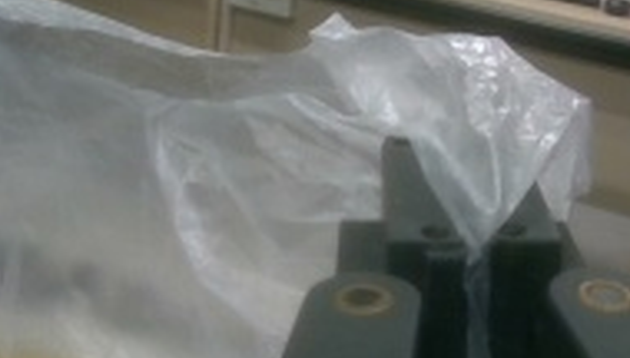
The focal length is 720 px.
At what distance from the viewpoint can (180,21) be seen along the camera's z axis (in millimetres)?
1906

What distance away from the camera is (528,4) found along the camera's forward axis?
4.990 ft

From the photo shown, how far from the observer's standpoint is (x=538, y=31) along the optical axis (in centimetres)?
112.3

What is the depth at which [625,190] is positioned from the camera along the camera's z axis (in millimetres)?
1605

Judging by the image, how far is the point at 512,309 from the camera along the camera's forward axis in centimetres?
8.1

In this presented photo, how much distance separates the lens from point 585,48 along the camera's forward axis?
107.2cm

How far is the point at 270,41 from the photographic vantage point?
182.7cm
